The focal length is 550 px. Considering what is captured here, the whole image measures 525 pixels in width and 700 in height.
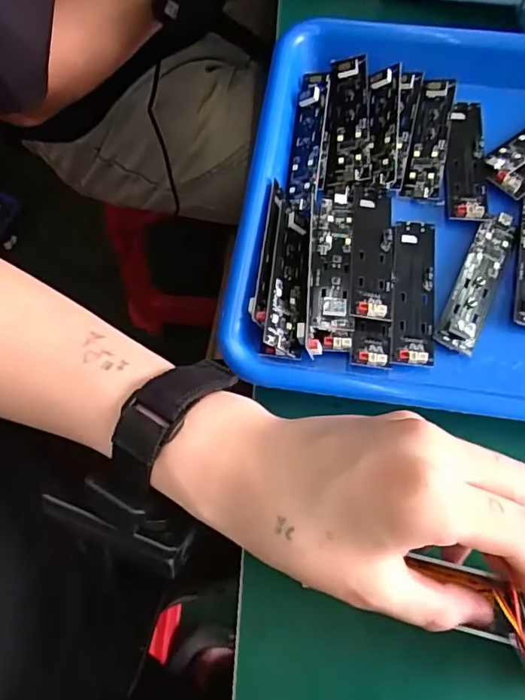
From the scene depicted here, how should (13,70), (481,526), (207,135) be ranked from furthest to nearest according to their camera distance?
(207,135), (13,70), (481,526)

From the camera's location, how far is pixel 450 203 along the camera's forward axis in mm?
334

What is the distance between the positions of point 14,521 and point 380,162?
295mm

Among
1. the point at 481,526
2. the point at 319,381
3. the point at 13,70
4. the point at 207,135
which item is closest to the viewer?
the point at 481,526

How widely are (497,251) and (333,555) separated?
210mm

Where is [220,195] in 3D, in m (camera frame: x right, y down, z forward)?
(-0.046, -0.169, 0.601)

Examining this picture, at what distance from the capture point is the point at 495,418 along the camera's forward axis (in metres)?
0.272

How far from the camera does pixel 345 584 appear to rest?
0.214 m

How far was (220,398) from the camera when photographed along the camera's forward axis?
253 millimetres

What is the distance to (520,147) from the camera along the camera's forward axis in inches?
13.49

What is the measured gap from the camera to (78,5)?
41.3cm

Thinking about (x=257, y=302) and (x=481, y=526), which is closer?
(x=481, y=526)

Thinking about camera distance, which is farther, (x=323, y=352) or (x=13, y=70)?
(x=13, y=70)

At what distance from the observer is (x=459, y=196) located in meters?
0.335

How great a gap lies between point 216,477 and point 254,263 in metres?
0.129

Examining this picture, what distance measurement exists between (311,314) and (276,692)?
7.31 inches

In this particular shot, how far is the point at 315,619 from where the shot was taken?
0.274 metres

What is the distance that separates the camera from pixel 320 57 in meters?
0.369

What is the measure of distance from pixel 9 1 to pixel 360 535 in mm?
408

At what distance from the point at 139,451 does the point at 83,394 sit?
37 mm

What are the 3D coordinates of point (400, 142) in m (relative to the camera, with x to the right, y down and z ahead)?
(0.087, -0.131, 0.349)

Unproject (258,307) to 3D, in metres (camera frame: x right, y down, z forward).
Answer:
(-0.002, -0.023, 0.298)

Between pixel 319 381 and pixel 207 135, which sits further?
pixel 207 135
